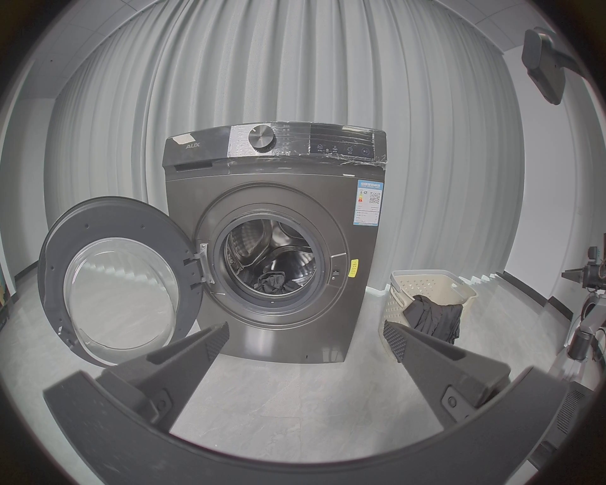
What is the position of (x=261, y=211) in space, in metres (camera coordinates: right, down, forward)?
(-0.102, -0.075, 0.404)

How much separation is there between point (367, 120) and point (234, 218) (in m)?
0.89

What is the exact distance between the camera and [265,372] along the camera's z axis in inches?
21.95

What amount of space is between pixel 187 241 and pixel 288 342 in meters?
0.48

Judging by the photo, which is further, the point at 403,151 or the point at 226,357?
the point at 403,151

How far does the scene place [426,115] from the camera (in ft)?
2.34

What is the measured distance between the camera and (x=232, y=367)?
55.8 cm

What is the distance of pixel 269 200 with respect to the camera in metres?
0.40

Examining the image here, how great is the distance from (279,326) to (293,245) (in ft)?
1.12

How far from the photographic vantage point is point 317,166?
0.35 metres

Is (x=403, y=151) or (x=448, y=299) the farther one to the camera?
(x=403, y=151)

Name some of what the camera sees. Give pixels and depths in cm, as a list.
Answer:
- dark garment (273,281): 65.7 cm

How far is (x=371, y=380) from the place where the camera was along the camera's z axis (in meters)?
0.52

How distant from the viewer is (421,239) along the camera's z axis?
1026 mm

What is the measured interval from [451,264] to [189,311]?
172.7 centimetres

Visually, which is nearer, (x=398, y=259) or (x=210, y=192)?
(x=210, y=192)

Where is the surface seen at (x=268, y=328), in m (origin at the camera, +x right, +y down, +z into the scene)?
(-0.118, 0.302, 0.523)

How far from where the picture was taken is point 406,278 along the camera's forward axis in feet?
2.31
